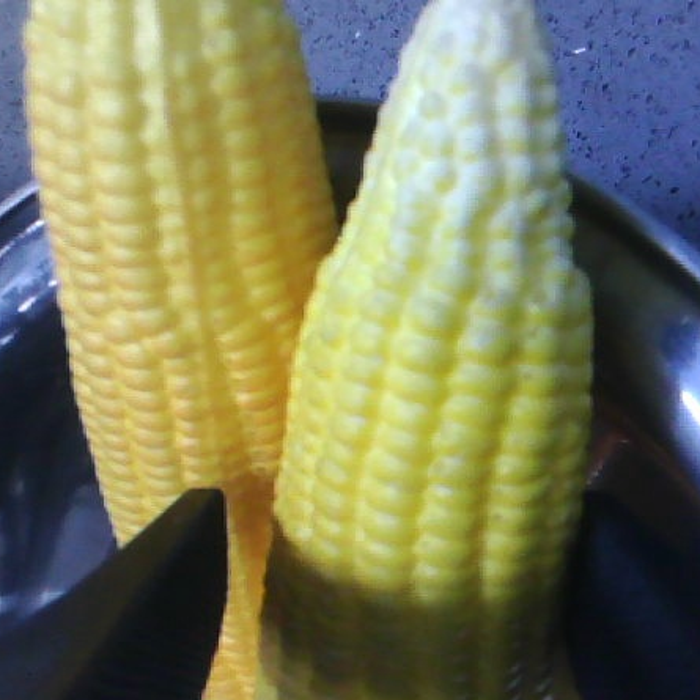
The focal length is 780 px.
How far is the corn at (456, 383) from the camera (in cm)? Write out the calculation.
Real size ≈ 4.1 cm
Edge pixels: (294, 365), (588, 398)
Size in the image = sqrt((588 - 294)^2 + (398 - 365)^2) = 296 px
Depth = focal length * real size / size in the image = 780 * 4.1 / 296 = 10.8 cm
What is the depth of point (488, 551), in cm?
10.7
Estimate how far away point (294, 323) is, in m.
0.122
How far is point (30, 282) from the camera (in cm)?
18.0
